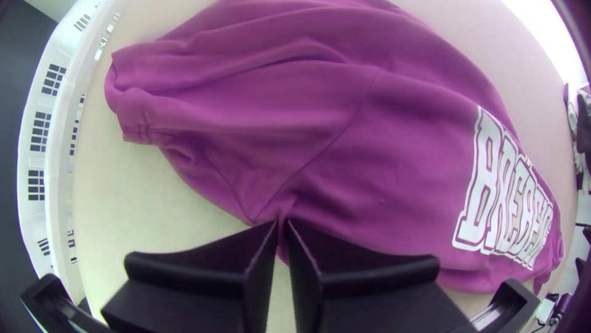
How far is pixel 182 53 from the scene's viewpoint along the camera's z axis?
12.8 centimetres

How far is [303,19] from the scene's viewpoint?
10.7cm

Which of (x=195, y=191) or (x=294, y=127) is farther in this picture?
(x=195, y=191)

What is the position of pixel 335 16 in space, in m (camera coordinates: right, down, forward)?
(0.034, -0.095, 0.102)

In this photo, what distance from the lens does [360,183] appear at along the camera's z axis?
104 mm

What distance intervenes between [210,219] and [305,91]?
10.1cm

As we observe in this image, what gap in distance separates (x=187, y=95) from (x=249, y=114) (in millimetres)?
50

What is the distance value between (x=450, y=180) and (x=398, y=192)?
0.115 feet

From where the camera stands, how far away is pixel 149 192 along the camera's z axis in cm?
13.9

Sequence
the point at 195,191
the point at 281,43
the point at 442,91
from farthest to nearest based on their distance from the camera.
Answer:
the point at 195,191 → the point at 281,43 → the point at 442,91

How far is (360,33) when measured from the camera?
0.103 meters

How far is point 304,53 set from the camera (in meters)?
0.112

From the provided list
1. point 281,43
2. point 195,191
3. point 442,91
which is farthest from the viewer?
point 195,191

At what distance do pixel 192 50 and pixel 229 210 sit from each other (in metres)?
0.114

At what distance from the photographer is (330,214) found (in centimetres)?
10.7

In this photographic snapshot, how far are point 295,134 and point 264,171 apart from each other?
0.027 m

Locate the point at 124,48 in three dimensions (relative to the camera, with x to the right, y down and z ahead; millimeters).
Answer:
(-138, -108, 125)

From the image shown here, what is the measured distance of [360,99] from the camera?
10.3 cm

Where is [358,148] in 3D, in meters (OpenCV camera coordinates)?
(0.040, -0.011, 0.103)

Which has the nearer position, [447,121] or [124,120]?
[447,121]

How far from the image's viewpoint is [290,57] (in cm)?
11.4
